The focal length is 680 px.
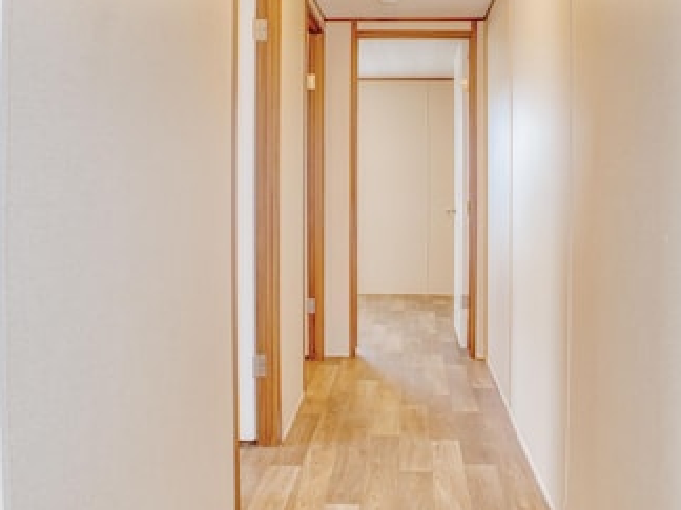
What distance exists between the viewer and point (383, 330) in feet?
18.3

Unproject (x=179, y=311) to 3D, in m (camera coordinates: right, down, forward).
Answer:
(-0.39, 0.13, 1.72)

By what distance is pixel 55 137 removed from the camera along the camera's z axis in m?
1.08

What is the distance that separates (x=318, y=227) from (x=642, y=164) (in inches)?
121

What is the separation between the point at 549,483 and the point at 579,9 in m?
1.65

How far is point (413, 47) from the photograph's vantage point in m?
5.42

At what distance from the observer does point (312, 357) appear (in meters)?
4.63

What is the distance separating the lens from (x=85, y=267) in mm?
1199

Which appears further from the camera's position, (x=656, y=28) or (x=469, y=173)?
(x=469, y=173)

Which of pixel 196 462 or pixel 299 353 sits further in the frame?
pixel 299 353

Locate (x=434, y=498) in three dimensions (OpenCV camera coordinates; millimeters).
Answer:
(357, 909, 2629)

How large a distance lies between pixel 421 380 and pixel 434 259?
119 inches

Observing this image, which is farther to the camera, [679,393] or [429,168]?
[429,168]

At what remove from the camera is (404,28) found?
452 centimetres

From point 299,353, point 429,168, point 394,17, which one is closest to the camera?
point 299,353

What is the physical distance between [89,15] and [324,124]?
10.8 feet

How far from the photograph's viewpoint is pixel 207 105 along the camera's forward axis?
6.29ft

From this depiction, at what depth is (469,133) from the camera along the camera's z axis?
4.53m

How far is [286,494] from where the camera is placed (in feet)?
8.86

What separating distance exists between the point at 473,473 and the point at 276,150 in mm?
1616

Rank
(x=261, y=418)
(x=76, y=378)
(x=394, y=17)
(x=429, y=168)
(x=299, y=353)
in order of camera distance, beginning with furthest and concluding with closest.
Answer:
1. (x=429, y=168)
2. (x=394, y=17)
3. (x=299, y=353)
4. (x=261, y=418)
5. (x=76, y=378)

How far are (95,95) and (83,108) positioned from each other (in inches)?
2.3

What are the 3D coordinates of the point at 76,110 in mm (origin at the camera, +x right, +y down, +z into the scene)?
(-438, -244, 1156)
